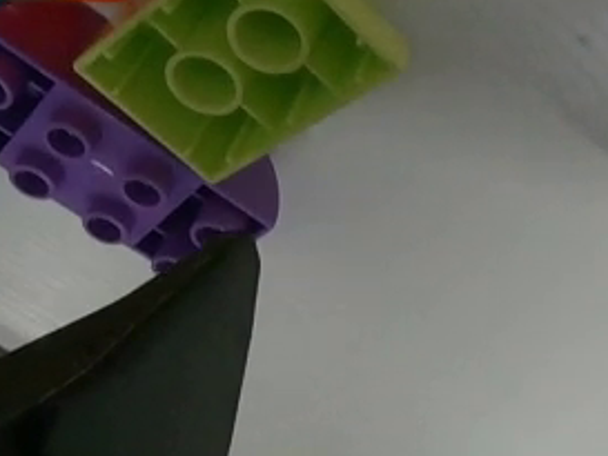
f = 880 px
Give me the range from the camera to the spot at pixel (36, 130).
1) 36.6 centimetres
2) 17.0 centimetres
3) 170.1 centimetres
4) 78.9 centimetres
2)
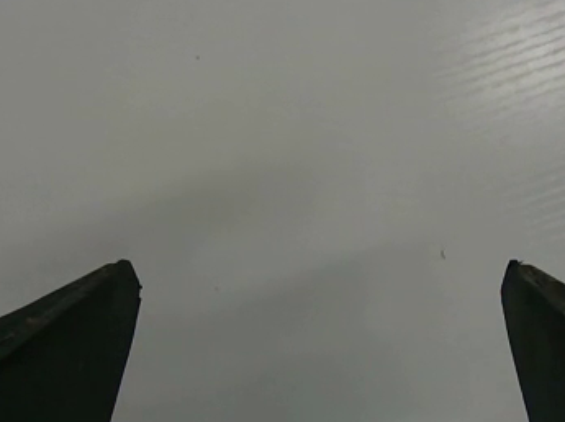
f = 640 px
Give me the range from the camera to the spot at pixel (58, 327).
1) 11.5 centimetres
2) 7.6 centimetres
1)
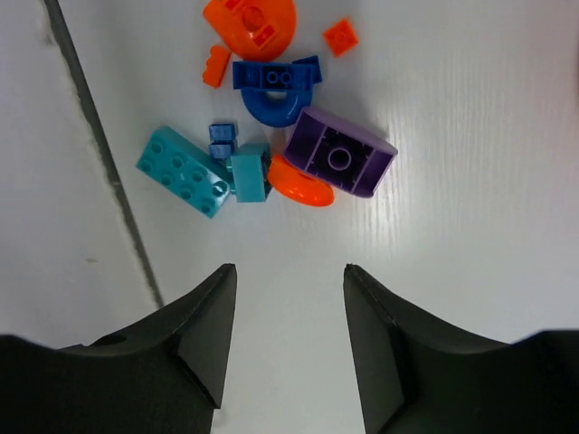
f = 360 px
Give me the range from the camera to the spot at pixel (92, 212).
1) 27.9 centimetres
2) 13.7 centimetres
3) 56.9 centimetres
1)
